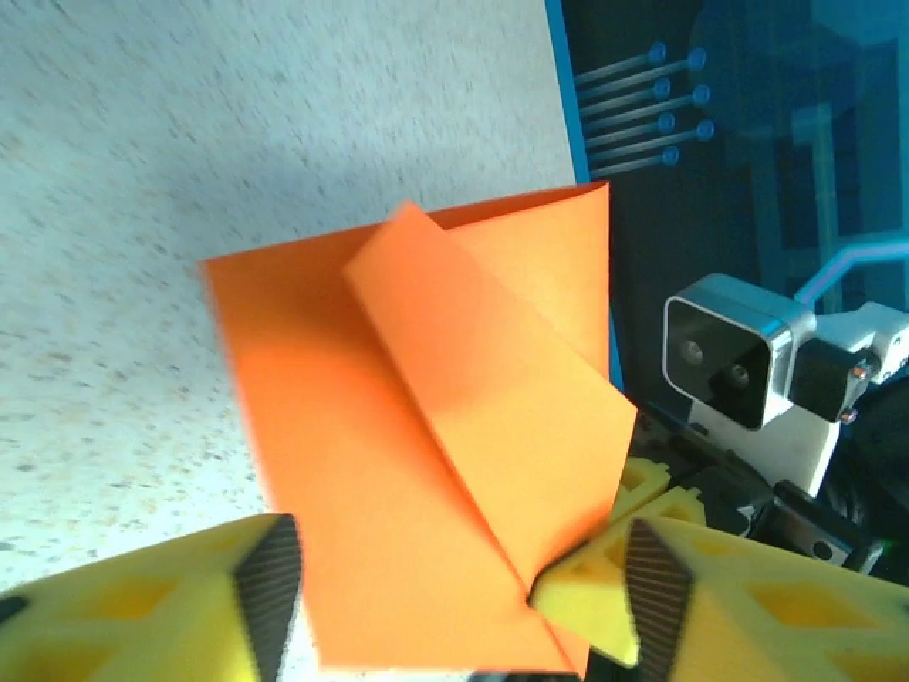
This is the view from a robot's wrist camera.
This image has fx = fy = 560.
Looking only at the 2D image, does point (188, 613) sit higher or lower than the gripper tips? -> Point (188, 613) is lower in the 2D image.
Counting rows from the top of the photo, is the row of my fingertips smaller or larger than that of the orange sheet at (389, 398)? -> The row number is larger for the fingertips.
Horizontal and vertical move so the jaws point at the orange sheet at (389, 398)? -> 0.6 inches left and 0.2 inches up should do it.
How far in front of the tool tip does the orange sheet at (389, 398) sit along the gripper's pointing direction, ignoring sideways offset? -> 1.4 inches or so.
